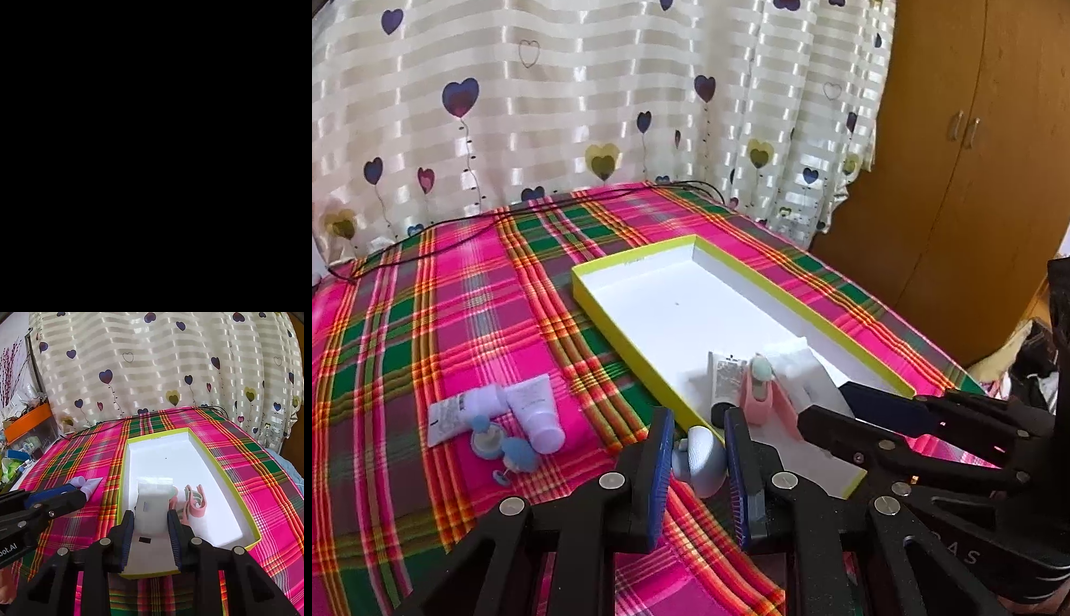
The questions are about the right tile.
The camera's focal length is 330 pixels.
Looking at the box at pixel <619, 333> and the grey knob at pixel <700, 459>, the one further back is the box.
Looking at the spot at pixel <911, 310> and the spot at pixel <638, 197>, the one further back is the spot at pixel <911, 310>.
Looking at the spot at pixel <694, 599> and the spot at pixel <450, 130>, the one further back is the spot at pixel <450, 130>.
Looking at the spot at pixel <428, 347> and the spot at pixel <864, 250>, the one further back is the spot at pixel <864, 250>.
